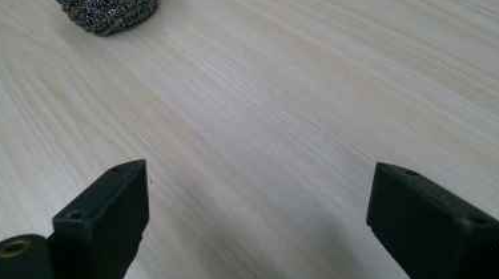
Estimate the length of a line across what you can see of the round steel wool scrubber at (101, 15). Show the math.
True span ≈ 4.6 cm
Endpoints: (68, 15), (149, 15)
Apparent span = 149 - 68 = 81 px
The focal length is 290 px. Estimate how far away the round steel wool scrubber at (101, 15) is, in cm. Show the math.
Distance = focal length × true span / apparent span = 290 × 4.6 / 81 = 16.5 cm
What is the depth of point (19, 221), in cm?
13.5
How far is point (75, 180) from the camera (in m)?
0.141
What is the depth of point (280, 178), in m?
0.131
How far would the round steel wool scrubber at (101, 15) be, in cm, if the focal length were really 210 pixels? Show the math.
Distance = focal length × true span / apparent span = 210 × 4.6 / 81 = 11.9 cm
